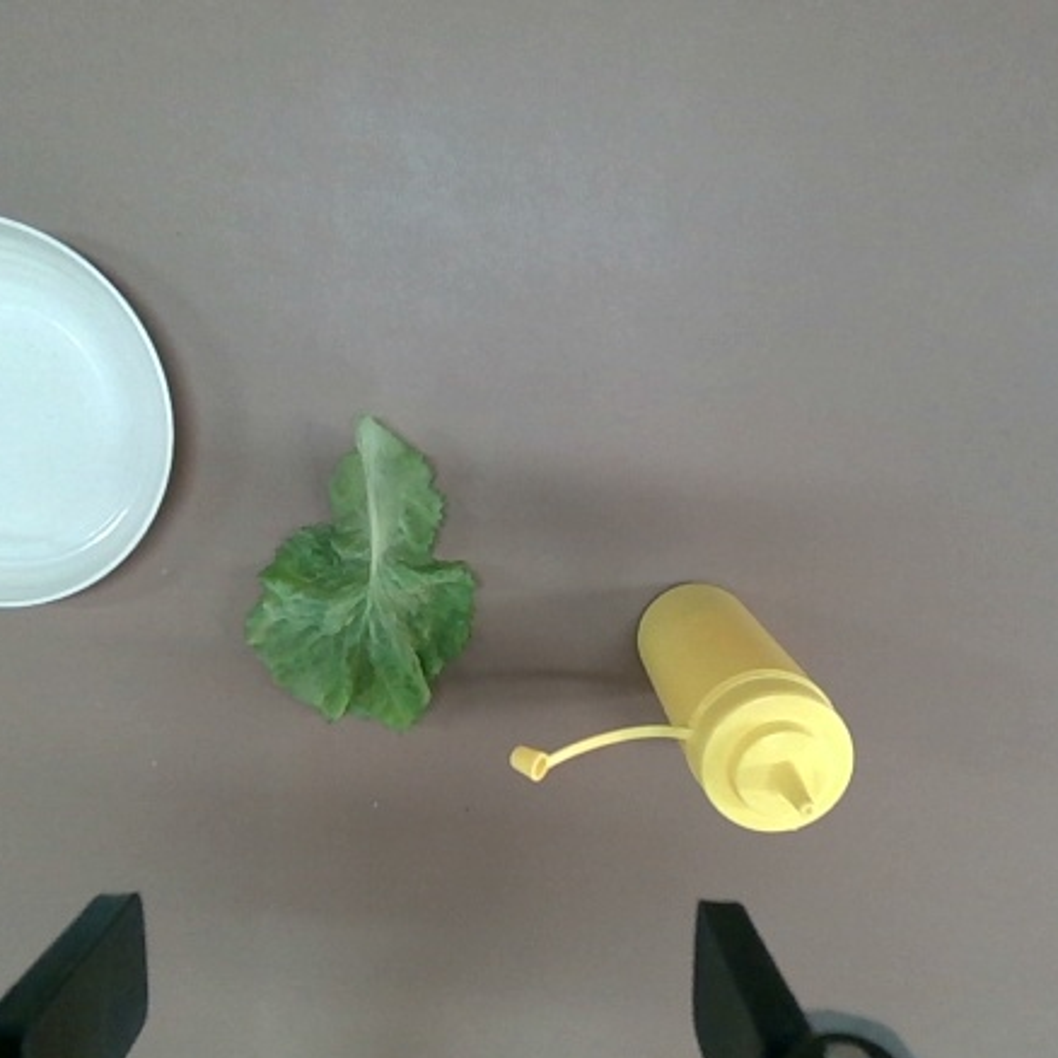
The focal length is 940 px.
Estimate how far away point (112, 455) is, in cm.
49.3
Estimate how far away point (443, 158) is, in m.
0.46
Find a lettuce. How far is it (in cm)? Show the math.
Location: (358, 617)
Edge pixels: (305, 701), (438, 494)
Size in pixels = √((438 − 305)² + (701 − 494)²) = 246 px
Physical size ≈ 13.9 cm
Distance = focal length × physical size ÷ size in pixels = 940 × 13.9 ÷ 246 = 53.1 cm
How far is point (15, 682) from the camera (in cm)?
53.4
